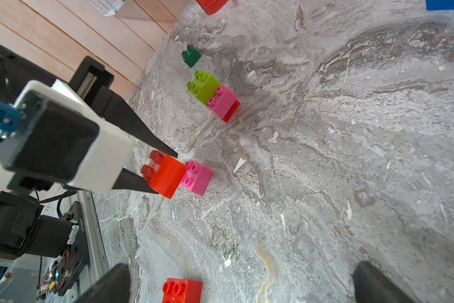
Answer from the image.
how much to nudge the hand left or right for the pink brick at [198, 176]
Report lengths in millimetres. 56 mm left
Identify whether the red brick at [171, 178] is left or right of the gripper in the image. Left
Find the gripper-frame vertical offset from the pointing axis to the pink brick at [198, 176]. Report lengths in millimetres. 70 mm down
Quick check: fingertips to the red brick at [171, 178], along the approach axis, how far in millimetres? 113 mm
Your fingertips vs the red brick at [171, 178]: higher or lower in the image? Lower
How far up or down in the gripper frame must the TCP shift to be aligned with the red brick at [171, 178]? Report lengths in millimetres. 33 mm down
